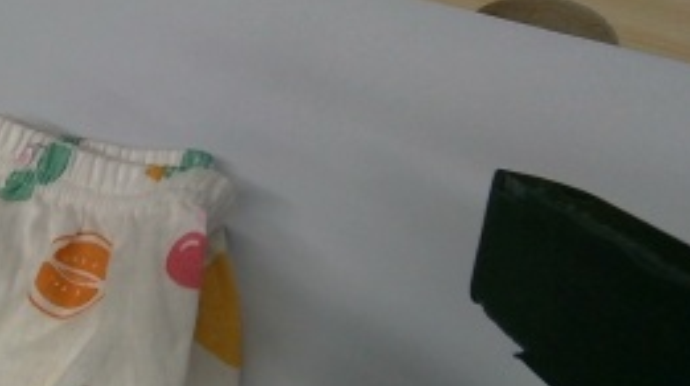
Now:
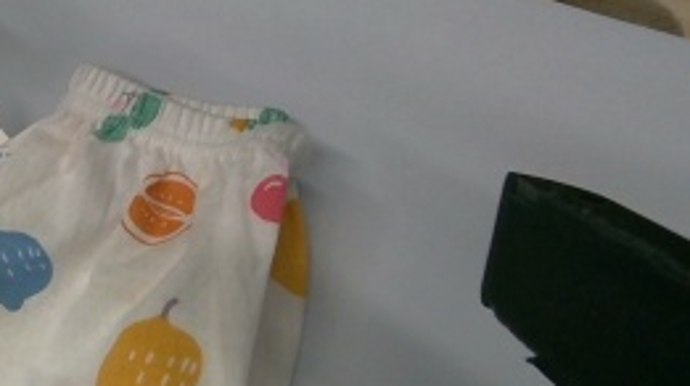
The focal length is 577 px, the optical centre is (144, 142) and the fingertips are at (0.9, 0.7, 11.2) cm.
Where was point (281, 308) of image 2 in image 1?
[213, 381]
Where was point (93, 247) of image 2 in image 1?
out of view
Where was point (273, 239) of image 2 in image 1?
[193, 308]
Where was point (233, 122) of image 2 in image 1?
[150, 171]
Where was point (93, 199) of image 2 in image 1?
out of view
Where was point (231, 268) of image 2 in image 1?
[147, 347]
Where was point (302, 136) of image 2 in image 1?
[226, 181]
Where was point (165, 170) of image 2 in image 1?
[76, 230]
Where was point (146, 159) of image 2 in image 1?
[56, 219]
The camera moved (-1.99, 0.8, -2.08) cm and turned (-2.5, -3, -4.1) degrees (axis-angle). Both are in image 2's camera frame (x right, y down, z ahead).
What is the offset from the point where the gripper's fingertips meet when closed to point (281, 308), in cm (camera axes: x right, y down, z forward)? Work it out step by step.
In image 1: (213, 381)
Lens distortion: small
Corrected for the turn = (213, 381) rotated by (2.5, 3, 4.1) degrees = (226, 359)
Shift in x = 226 − 281 = -55 px
Pixels from centre = 226 − 144 = 82 px
Depth = (focal length × move right − pixels from centre × move ahead) / shift = (577 × (-1.99) − 82 × (-2.08)) / (-55) = (-1148.23 − (-170.56)) / (-55) = -977.67 / (-55) = 17.8 cm
Right of the camera = (x − centre x) × depth / focal length = (281 − 144) × 17.8 / 577 = 4.2 cm
Down from the camera = (y − centre y) × depth / focal length = (308 − 142) × 17.8 / 577 = 5.1 cm
Offset = (right, down, depth) − fingertips = (4.2, 5.1, 17.8) − (0.9, 0.7, 11.2) = (3.3, 4.4, 6.6) cm
Between the fingers? no
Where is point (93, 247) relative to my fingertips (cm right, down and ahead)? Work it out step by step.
In image 1: out of view, so can't triangulate
Depth by eye ≈ 18.9 cm
Right of the camera = (x − centre x) × depth / focal length = (93 − 144) × 18.9 / 577 = -1.7 cm
Down from the camera = (y − centre y) × depth / focal length = (247 − 142) × 18.9 / 577 = 3.4 cm
Offset = (right, down, depth) − fingertips = (-1.7, 3.4, 18.9) − (0.9, 0.7, 11.2) = (-2.6, 2.7, 7.7) cm
Between the fingers? no
